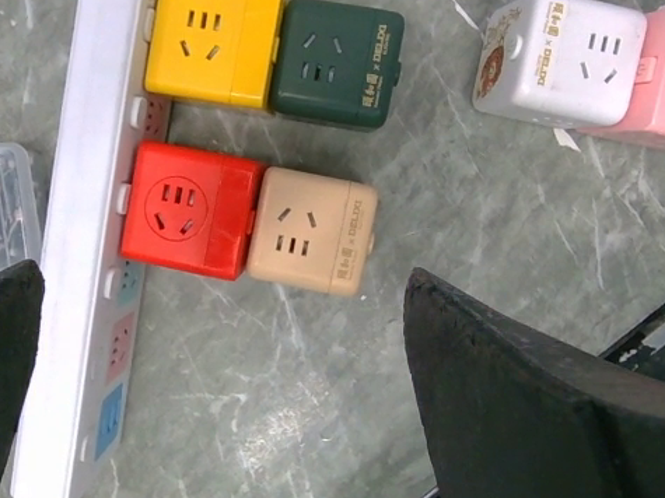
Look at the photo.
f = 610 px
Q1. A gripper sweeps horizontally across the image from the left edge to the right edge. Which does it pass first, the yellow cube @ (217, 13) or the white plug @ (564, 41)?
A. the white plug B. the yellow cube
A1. B.

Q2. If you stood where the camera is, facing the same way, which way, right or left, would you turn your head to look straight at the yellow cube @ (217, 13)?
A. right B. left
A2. B.

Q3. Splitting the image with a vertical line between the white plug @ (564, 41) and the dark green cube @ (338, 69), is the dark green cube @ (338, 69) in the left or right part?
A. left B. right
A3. A.

